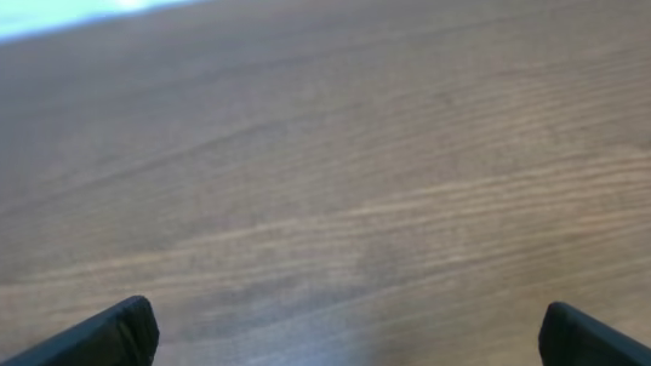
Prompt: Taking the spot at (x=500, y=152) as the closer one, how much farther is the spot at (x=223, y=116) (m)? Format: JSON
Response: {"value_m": 0.073}

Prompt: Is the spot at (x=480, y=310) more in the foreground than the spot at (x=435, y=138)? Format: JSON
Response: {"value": true}

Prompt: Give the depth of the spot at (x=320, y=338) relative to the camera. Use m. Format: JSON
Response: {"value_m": 0.295}

